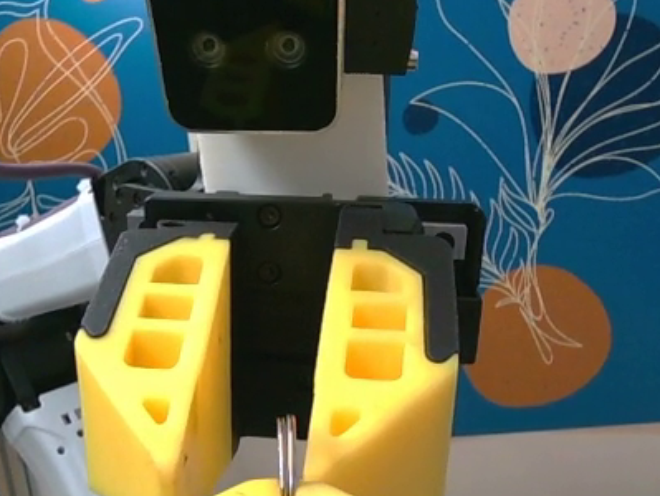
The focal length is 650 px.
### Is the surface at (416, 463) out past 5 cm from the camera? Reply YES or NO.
YES.

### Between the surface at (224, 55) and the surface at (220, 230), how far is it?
Roughly 4.1 cm.

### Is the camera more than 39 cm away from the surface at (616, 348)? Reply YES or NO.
YES.

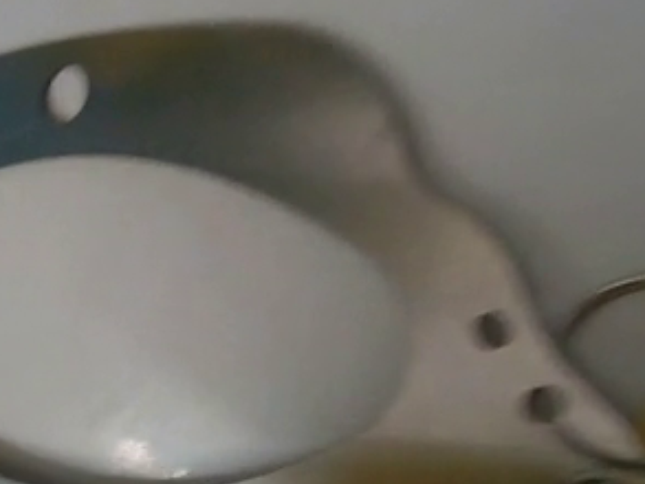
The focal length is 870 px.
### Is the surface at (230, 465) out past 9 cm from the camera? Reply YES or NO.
YES.

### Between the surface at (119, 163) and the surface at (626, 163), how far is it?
Roughly 7.0 cm.

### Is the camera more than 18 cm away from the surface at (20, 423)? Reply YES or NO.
NO.

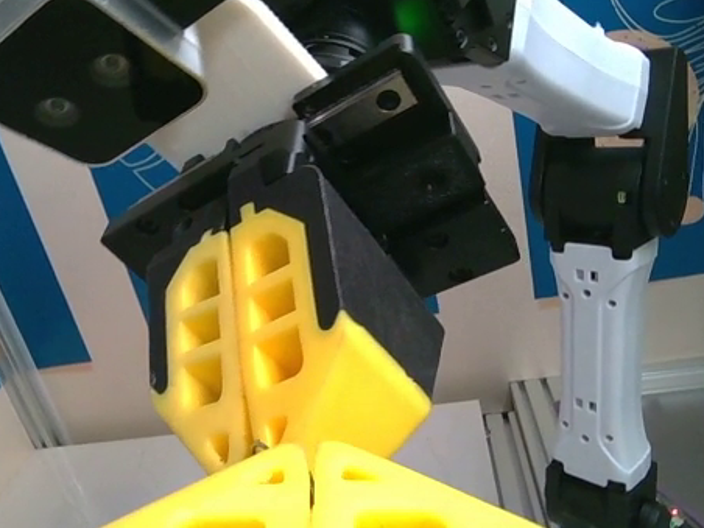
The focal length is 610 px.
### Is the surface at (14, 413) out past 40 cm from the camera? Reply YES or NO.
YES.

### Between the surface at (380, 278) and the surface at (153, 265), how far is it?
Roughly 5.9 cm.

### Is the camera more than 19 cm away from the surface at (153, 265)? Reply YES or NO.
NO.

